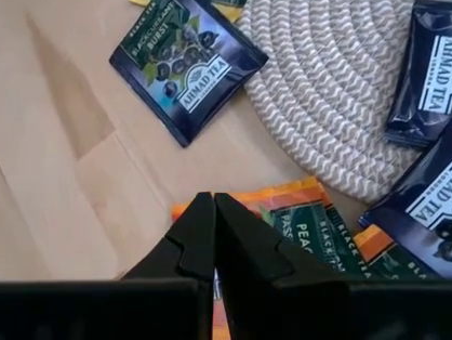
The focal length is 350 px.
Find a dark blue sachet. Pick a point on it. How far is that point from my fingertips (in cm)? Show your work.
Where the fingertips would meet: pixel (218, 205), depth ≈ 10.9 cm
Dark blue sachet: pixel (184, 59), depth ≈ 19.2 cm
Forward = object depth - fingertip depth = 19.2 - 10.9 = 8.3 cm
Right of the fingertips ≈ -1.0 cm
Down from the fingertips ≈ -6.6 cm
Distance = sqrt(forward^2 + right^2 + down^2) = sqrt(8.3^2 + (-1.0)^2 + (-6.6)^2) = 10.7 cm
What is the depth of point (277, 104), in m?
0.17
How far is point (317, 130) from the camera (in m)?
0.17
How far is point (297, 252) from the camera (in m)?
0.07
